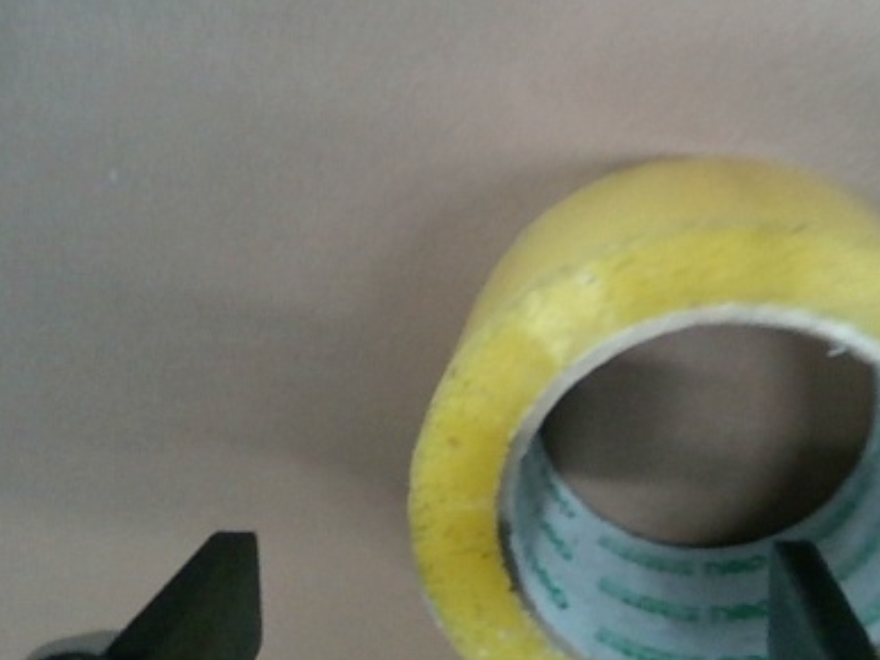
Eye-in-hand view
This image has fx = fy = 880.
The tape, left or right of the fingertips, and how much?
1.9 cm to the right
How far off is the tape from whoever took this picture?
16.9 cm
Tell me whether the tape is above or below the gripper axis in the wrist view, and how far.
1.2 cm down
